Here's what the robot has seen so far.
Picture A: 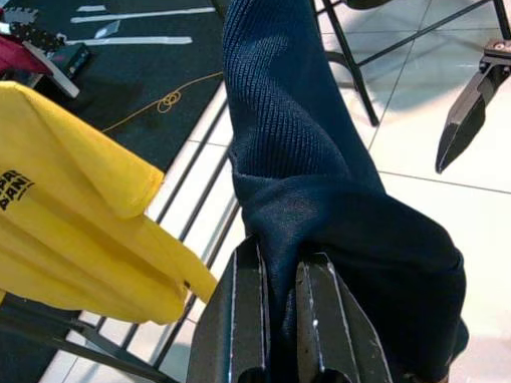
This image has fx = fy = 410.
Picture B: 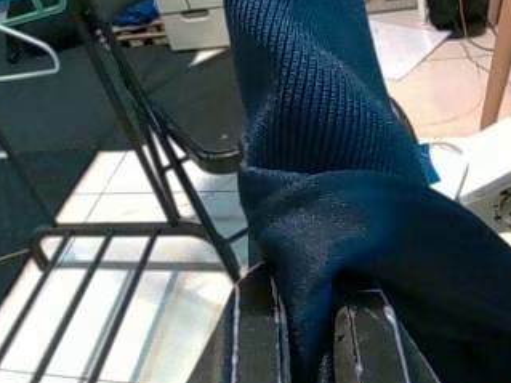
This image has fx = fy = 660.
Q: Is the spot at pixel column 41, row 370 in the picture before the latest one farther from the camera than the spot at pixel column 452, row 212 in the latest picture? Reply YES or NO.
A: YES
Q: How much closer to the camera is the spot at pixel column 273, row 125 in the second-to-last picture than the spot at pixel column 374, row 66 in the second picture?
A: 2.0 cm
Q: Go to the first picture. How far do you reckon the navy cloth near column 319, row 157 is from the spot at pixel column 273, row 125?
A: approx. 1.4 cm
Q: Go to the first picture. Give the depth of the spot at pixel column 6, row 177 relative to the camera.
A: approx. 44.4 cm
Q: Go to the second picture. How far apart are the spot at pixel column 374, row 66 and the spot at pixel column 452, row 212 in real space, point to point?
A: approx. 3.1 cm
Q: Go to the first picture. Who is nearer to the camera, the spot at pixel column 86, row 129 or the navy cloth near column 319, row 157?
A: the navy cloth near column 319, row 157
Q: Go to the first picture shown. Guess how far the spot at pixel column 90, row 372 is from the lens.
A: approx. 107.9 cm
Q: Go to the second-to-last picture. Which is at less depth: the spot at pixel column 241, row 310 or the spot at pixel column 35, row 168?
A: the spot at pixel column 241, row 310
